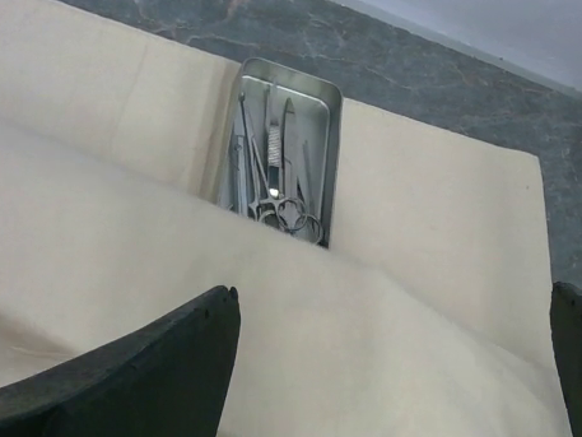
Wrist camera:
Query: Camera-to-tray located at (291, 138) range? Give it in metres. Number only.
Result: 0.478
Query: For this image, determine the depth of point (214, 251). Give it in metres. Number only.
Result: 0.371
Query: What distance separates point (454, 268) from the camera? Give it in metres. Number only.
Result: 0.489
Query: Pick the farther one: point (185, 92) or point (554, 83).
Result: point (554, 83)
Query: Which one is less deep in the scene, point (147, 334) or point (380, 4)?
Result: point (147, 334)
